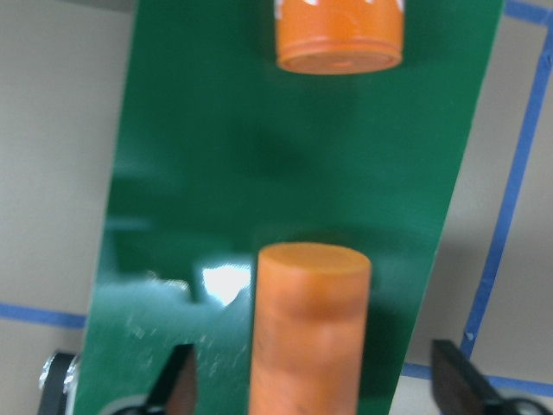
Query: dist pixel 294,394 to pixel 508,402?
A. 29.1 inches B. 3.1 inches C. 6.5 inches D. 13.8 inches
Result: B
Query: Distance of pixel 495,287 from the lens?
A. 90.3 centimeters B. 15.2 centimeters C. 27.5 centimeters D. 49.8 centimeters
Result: C
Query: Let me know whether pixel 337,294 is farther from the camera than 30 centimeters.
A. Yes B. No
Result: B
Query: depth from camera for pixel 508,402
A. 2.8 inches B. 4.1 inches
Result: B
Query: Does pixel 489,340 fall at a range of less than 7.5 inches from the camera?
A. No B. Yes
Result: A
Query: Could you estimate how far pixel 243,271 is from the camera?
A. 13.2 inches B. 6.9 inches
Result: B
